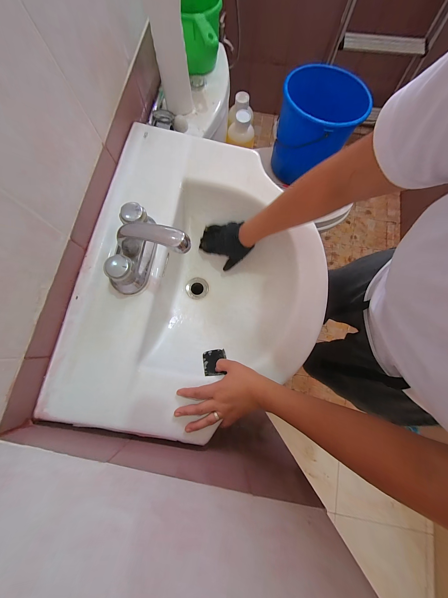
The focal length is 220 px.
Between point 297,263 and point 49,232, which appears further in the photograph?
point 297,263

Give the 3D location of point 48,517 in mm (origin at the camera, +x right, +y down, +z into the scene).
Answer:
(-161, 200, 200)

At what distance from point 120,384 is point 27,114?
40.6 centimetres

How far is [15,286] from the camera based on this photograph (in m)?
0.30

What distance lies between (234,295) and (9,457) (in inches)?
18.46

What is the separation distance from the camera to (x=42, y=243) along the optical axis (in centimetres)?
32.7

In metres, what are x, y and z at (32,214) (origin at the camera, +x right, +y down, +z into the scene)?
(-0.264, -0.117, 0.301)

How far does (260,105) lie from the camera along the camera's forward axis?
1.46 metres

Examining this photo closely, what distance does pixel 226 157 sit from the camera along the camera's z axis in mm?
511

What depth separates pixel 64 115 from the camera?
326mm

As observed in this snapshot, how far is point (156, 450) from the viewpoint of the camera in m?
0.36

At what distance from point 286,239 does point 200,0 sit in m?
0.62

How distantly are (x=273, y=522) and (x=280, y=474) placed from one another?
142mm

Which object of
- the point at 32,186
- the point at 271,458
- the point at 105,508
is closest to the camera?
the point at 105,508

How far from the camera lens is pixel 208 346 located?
1.657ft

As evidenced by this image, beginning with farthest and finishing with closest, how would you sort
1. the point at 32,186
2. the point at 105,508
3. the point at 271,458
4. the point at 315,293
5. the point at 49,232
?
the point at 315,293 → the point at 271,458 → the point at 49,232 → the point at 32,186 → the point at 105,508

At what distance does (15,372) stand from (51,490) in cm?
17.4

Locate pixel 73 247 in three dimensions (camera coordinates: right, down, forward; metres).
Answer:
(-0.267, -0.092, 0.387)

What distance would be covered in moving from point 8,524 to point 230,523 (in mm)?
204

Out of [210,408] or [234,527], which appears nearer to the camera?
[234,527]

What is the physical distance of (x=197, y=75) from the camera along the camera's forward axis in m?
0.59

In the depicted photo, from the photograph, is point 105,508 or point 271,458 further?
point 271,458

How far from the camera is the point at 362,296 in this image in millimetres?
449
